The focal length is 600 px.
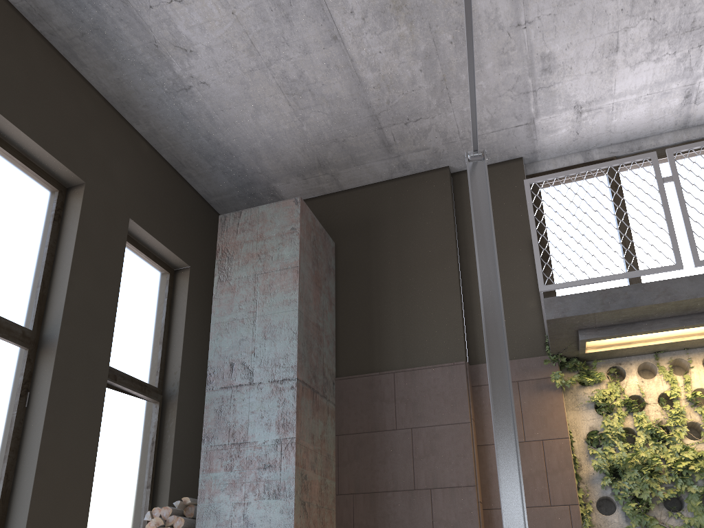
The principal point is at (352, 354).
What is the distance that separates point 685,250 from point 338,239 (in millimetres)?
3027

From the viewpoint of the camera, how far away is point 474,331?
5209 millimetres

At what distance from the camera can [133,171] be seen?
16.7 feet

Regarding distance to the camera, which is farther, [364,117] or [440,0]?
[364,117]

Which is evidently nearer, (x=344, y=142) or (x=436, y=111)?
(x=436, y=111)

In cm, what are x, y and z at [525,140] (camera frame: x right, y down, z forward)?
(156, -193, 542)

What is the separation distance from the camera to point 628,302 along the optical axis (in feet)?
13.0

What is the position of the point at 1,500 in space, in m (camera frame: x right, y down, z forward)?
(-2.15, 0.89, 3.69)

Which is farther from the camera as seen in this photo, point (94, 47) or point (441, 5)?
point (94, 47)

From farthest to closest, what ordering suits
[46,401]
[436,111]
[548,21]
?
[436,111], [548,21], [46,401]

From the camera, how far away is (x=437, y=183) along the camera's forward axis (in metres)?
5.70

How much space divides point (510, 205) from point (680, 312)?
1968mm

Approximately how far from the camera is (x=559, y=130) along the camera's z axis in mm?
5312

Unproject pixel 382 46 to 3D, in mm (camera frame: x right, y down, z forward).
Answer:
(226, -2277, 4450)

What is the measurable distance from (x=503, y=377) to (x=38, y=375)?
3432 mm

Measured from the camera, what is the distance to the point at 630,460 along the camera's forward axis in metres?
4.46

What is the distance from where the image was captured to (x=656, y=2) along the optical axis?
4.14m

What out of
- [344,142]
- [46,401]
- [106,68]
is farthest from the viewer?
[344,142]

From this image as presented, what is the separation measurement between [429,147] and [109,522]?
164 inches

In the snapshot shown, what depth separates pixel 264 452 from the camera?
446 cm

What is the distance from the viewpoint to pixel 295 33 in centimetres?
434

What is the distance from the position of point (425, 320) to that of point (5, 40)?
12.0 ft

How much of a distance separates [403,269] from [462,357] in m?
1.03
